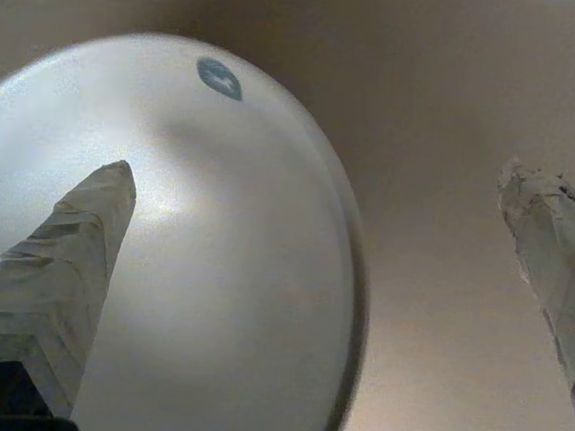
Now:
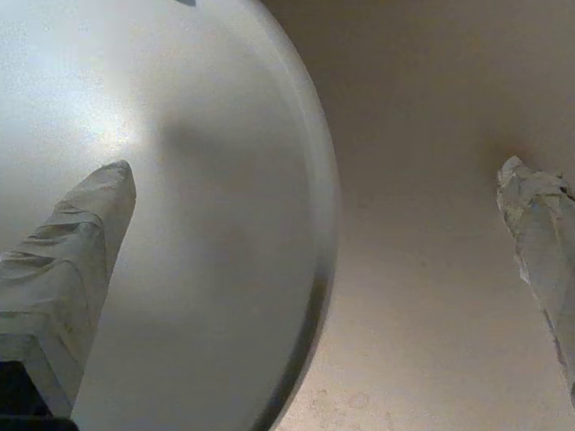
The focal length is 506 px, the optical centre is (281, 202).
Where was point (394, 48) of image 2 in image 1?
[422, 133]
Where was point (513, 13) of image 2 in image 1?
[531, 105]
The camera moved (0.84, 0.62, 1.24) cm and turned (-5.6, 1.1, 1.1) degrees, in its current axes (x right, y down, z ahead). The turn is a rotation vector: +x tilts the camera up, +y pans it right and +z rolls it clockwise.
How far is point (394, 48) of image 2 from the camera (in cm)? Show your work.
Same point in image 1: (422, 133)
Lens distortion: small
Without the rotation = (422, 133) rotated by (5.6, -1.1, -1.1) degrees = (412, 80)
Parallax in y = 80 - 48 = 32 px
Pixels from centre = 80 - 202 = -122 px
Depth = (focal length × move down - pixels from centre × move ahead) / parallax = (506 × 0.62 - (-122) × 1.24) / 32 = (313.72 - (-151.28)) / 32 = 465 / 32 = 14.5 cm
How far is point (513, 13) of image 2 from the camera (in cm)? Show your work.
Same point in image 1: (531, 105)
Lens distortion: small
Without the rotation = (531, 105) rotated by (5.6, -1.1, -1.1) degrees = (523, 49)
Parallax in y = 49 - 13 = 36 px
Pixels from centre = 49 - 202 = -153 px
Depth = (focal length × move down - pixels from centre × move ahead) / parallax = (506 × 0.62 - (-153) × 1.24) / 36 = (313.72 - (-189.72)) / 36 = 503.44 / 36 = 14.0 cm
